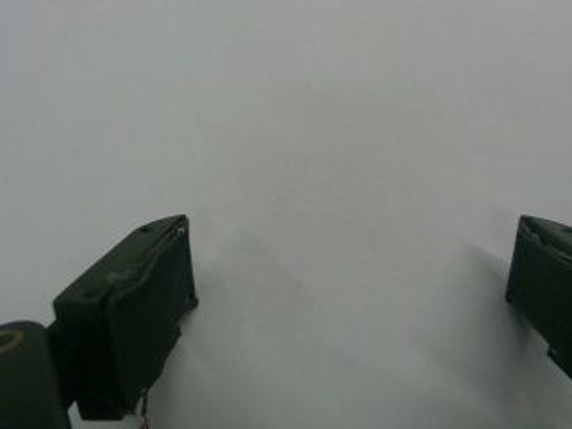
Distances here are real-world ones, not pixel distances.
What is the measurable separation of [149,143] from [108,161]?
14mm

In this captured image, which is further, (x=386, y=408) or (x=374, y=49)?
(x=374, y=49)

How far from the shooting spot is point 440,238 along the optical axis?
106 mm

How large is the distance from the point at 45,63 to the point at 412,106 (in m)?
0.135

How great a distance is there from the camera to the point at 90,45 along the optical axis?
0.505 ft

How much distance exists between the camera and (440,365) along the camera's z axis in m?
0.091

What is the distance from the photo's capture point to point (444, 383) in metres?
0.089

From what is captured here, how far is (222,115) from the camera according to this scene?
0.436ft

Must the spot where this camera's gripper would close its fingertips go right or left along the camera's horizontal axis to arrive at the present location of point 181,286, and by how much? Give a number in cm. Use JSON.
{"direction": "left", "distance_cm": 4.0}

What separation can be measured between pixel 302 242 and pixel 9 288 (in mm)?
78

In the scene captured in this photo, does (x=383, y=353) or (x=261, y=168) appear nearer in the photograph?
(x=383, y=353)

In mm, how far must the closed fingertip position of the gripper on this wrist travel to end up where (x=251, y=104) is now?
58

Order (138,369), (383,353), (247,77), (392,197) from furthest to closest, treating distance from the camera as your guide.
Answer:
1. (247,77)
2. (392,197)
3. (383,353)
4. (138,369)

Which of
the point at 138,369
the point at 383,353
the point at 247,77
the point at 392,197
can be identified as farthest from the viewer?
the point at 247,77

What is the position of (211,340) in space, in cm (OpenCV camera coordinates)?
(-1.8, 3.1, 9.7)

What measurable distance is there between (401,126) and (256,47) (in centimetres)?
6.4

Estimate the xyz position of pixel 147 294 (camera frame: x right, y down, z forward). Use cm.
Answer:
(-2.4, 1.4, 7.1)

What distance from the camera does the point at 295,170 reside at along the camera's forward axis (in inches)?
4.73

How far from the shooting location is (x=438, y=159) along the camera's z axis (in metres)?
0.119

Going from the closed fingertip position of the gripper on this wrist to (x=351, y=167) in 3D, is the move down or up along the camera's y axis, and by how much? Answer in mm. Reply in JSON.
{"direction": "up", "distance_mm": 21}

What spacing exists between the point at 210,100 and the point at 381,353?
0.098 m

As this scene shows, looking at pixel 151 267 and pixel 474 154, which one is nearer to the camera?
pixel 151 267

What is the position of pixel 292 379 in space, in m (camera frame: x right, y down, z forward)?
(0.002, 0.039, 0.092)

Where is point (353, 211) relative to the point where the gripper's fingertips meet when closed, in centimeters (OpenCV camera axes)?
(0.2, -0.7, 0.1)

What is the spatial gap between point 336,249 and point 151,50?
10.6cm

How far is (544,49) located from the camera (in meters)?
0.141

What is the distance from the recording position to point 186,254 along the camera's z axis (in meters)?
0.087
